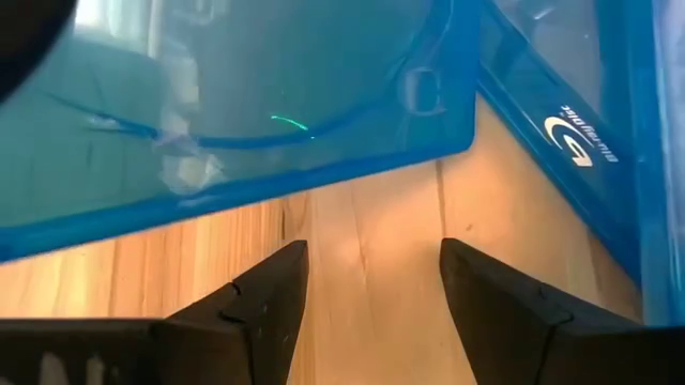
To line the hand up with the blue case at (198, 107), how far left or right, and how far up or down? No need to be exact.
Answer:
3 in left; 2 in up
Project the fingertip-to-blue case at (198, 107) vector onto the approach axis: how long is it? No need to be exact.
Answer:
Around 2 in
